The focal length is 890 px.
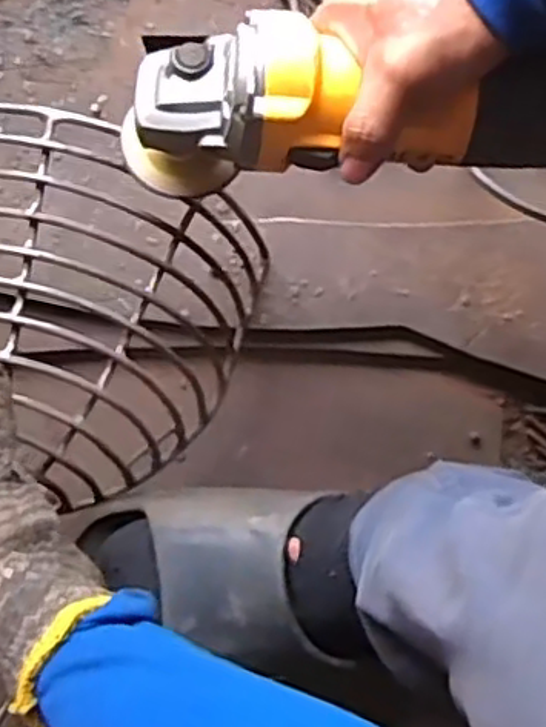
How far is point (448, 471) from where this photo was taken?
0.469m

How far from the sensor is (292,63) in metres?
0.414

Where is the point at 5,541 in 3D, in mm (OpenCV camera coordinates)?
(-125, 83, 410)

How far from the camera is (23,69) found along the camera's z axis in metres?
0.562

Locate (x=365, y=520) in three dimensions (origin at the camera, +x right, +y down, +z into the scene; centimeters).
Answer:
(4.7, 8.1, 47.9)

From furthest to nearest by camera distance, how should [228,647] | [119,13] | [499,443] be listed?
[499,443] > [119,13] > [228,647]

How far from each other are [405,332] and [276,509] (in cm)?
16.3

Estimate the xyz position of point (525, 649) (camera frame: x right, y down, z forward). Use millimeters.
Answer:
(67, 77, 256)

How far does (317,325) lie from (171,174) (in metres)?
0.164

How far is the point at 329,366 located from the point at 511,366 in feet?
0.400

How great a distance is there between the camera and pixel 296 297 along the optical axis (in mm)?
597

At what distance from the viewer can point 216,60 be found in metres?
0.430

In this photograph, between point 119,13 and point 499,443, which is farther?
point 499,443

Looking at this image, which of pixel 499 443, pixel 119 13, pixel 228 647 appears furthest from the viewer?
pixel 499 443

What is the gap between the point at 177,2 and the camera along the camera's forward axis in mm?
579

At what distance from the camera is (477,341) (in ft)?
2.017

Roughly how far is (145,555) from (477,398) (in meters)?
0.256

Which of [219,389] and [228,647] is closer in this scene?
[228,647]

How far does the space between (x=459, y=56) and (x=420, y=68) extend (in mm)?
17

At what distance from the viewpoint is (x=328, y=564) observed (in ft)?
1.654

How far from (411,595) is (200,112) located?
0.242m

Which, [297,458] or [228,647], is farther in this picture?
[297,458]

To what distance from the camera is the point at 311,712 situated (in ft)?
1.109
